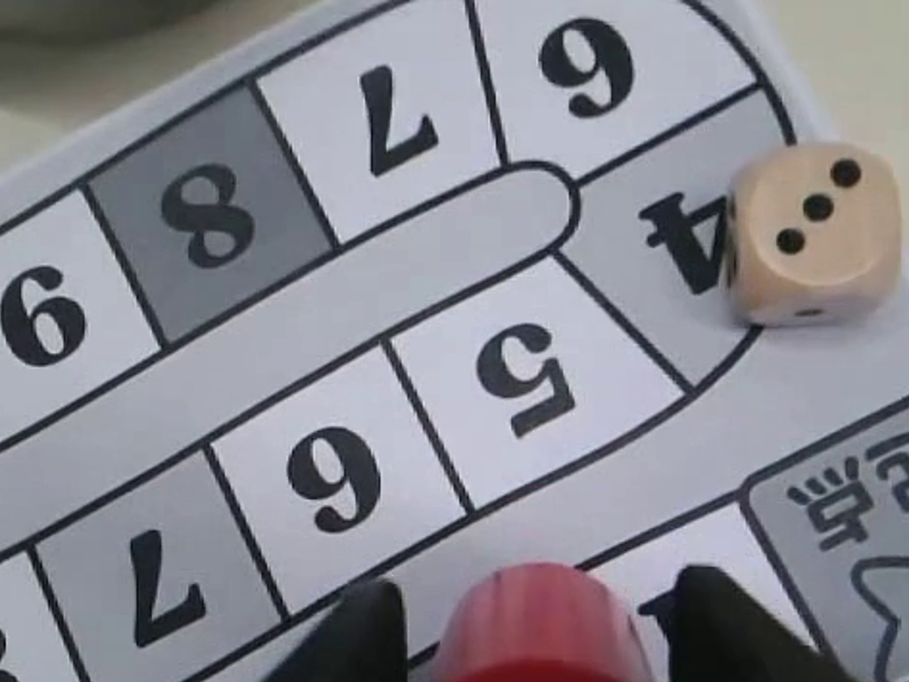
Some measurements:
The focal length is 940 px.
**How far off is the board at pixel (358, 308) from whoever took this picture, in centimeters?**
About 21.8 cm

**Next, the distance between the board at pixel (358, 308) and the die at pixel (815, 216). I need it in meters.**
About 0.101 m

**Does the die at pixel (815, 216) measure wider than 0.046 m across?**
No

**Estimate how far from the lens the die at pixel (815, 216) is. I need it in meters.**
About 0.183 m

